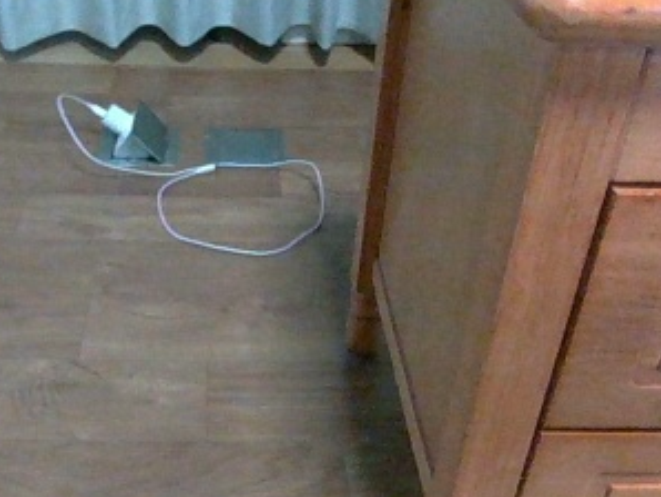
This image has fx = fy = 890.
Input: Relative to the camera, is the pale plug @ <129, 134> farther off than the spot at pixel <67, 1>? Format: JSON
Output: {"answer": false}
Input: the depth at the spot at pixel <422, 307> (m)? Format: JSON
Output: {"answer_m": 0.644}
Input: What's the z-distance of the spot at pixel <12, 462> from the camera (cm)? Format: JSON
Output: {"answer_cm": 79.0}
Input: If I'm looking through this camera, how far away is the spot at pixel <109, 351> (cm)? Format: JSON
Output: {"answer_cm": 93.2}
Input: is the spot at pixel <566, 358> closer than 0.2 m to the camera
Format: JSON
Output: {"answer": false}
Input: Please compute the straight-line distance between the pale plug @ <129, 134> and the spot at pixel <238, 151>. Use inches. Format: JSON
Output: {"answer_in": 6.5}
